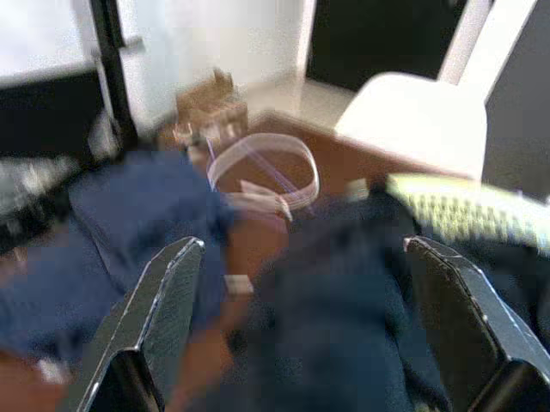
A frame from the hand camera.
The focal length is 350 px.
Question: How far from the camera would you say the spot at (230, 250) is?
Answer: 40.6cm from the camera.

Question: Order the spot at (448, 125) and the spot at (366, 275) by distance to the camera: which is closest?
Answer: The spot at (366, 275) is closest.

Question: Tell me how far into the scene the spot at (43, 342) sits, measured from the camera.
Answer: 26.5cm or so.

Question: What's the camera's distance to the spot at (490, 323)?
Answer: Close to 7.0cm.

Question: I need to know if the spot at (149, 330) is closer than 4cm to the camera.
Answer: No

